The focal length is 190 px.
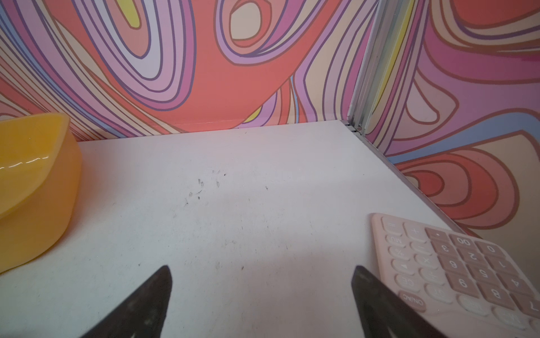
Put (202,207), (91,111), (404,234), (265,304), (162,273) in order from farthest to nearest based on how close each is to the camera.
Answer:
(91,111) → (202,207) → (404,234) → (265,304) → (162,273)

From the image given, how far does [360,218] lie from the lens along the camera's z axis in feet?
0.768

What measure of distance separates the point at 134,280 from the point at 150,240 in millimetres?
41

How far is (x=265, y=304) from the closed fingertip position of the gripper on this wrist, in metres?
0.096

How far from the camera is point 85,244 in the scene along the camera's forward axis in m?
0.213

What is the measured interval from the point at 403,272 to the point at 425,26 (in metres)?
0.331

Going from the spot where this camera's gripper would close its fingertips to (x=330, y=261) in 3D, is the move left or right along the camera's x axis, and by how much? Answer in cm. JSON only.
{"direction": "right", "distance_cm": 7.2}

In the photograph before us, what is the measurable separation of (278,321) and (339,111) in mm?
428

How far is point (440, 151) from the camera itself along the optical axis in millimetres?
278

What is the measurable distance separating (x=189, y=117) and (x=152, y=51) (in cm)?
12.7

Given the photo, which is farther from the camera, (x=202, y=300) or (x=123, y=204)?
(x=123, y=204)

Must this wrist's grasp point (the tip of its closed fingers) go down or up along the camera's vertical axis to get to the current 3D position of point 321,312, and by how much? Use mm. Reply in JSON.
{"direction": "down", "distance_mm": 65}

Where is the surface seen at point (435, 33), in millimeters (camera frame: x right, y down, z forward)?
(250, -180, 269)

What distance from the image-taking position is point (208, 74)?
38.5 centimetres

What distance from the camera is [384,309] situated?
73 millimetres

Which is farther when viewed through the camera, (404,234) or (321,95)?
(321,95)

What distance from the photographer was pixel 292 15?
1.131 feet

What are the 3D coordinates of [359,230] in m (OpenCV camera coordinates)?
(0.116, 0.068, 0.221)

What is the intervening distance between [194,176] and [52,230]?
0.527 ft

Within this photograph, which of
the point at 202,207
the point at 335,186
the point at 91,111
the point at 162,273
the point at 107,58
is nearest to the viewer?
the point at 162,273

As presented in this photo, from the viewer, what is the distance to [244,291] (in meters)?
0.177

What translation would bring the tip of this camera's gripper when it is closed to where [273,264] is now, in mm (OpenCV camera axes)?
(13, 41, 99)

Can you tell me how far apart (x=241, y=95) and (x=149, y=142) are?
0.208 m

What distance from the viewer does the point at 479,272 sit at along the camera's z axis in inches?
6.56

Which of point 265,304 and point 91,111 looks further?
point 91,111

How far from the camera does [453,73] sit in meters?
0.252

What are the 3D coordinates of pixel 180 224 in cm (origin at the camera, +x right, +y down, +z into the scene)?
(-9.8, 6.3, 23.3)
